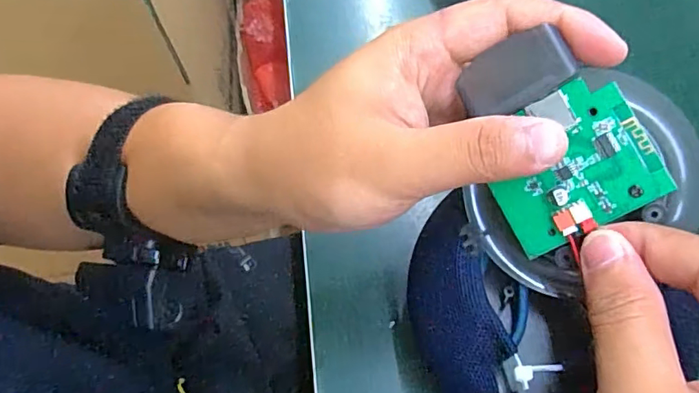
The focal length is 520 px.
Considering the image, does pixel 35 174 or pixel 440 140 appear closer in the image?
pixel 440 140

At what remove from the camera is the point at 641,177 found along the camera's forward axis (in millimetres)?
180

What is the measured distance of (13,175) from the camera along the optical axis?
304 millimetres

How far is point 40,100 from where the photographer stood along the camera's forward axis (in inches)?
12.23

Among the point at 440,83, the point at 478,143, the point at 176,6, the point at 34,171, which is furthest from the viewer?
the point at 176,6

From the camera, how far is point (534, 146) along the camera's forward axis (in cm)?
18.3

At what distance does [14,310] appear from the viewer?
33.9 cm

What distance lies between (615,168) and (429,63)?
8.1 centimetres

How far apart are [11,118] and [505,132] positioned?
0.889 ft

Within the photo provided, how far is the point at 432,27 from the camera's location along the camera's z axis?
0.645 feet

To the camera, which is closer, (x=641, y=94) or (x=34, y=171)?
(x=641, y=94)

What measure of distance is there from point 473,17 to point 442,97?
3.4cm

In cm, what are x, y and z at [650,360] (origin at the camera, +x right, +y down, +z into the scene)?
(8.7, 4.7, 14.2)

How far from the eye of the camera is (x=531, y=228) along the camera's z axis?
0.651ft

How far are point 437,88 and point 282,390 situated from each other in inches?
13.16

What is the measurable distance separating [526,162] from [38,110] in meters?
0.270

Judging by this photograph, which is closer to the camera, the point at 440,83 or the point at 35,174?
the point at 440,83

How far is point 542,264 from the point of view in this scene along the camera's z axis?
20.7cm

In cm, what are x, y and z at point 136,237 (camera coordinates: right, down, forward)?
(-10.7, 2.0, 28.0)

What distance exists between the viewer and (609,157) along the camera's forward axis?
0.600 feet

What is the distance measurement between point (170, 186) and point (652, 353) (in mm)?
203

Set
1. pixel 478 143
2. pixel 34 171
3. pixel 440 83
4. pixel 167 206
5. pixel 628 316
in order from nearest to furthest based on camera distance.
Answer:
pixel 628 316
pixel 478 143
pixel 440 83
pixel 167 206
pixel 34 171

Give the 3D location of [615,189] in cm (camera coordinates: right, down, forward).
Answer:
(10.0, -0.3, 18.4)
